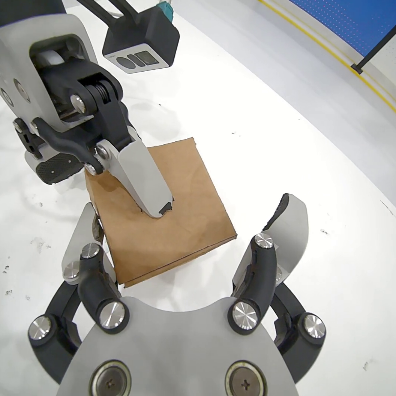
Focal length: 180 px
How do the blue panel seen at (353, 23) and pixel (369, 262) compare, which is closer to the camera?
Pixel (369, 262)
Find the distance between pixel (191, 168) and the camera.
13.8 cm
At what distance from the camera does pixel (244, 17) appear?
157.3 cm
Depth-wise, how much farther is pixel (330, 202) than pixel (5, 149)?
7.6 cm
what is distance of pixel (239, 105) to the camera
27.8 cm
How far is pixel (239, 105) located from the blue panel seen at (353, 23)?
249.7 cm
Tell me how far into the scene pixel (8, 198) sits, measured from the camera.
16.8 cm
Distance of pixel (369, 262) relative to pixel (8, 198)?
44.4 cm
